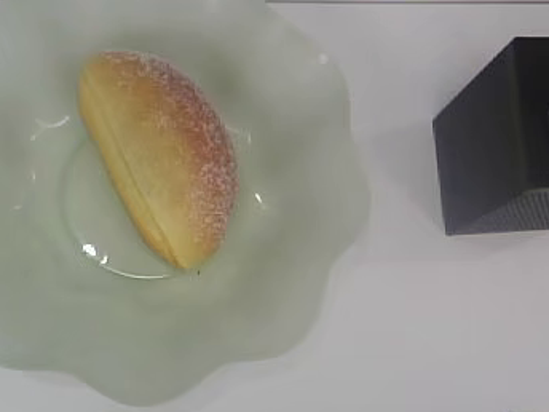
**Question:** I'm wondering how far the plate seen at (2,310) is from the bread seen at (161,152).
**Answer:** 10.5 centimetres

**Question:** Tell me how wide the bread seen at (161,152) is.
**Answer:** 6.2 centimetres

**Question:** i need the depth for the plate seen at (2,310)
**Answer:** 36.8 centimetres

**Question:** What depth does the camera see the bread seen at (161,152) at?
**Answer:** 37.0 centimetres

